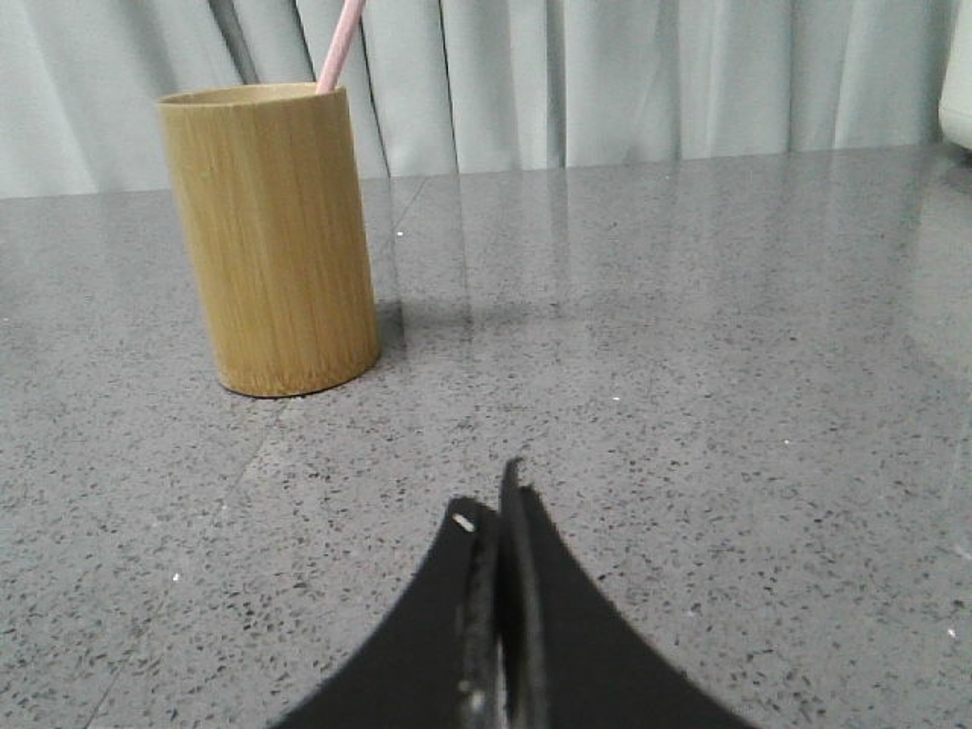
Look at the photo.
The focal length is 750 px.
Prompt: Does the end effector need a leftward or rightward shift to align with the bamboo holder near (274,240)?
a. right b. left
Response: b

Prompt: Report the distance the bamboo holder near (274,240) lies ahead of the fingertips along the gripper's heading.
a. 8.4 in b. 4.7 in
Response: a

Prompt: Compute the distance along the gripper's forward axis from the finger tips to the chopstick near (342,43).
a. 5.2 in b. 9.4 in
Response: b

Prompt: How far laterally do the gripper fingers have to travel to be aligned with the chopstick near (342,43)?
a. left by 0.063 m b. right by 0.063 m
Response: a

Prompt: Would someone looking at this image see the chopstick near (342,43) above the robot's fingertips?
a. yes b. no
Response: a

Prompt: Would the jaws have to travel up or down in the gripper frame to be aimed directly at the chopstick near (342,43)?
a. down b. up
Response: b

